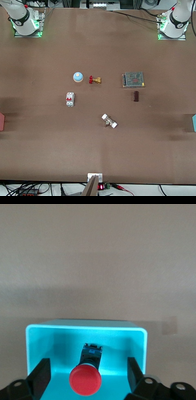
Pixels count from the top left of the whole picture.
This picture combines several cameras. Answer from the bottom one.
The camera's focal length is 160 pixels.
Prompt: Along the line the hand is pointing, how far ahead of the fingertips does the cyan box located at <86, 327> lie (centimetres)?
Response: 4 cm in the pointing direction.

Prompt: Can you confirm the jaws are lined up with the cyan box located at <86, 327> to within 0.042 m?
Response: Yes

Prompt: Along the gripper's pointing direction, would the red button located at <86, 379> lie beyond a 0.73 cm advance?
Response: Yes

